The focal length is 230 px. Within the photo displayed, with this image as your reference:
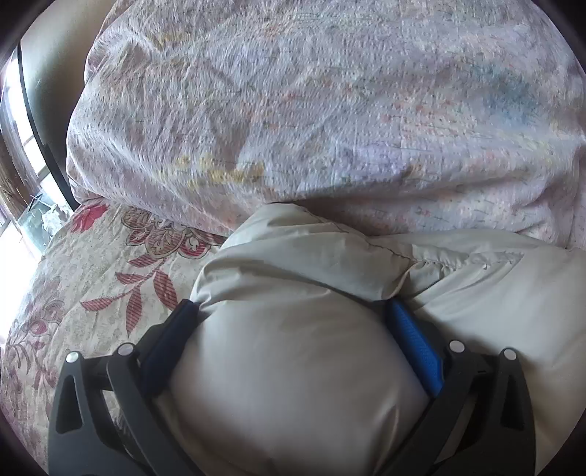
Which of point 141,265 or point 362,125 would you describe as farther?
point 141,265

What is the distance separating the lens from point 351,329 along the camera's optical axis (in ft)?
0.29

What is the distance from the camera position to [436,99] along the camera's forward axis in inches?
3.43

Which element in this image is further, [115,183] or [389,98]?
[115,183]

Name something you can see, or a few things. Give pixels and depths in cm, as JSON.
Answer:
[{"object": "puffy beige padded garment", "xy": [293, 366], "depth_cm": 7.2}]

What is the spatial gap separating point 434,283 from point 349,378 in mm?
68

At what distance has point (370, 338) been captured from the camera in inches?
3.49

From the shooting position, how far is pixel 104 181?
16.1cm

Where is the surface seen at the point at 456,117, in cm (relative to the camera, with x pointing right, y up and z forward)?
(9.1, 6.7, 8.5)

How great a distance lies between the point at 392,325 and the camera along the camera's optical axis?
9.7 centimetres

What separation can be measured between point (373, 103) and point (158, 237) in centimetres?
18.7

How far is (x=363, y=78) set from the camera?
0.10 m

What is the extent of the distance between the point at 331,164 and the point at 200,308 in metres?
0.10

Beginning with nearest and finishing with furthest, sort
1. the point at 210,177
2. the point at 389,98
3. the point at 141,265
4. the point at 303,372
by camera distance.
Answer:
the point at 303,372, the point at 389,98, the point at 210,177, the point at 141,265

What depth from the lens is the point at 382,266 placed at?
0.347 ft

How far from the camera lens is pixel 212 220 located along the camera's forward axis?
0.15 m

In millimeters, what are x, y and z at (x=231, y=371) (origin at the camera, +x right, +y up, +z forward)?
(-23, -49, 72)

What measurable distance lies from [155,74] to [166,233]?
140 millimetres
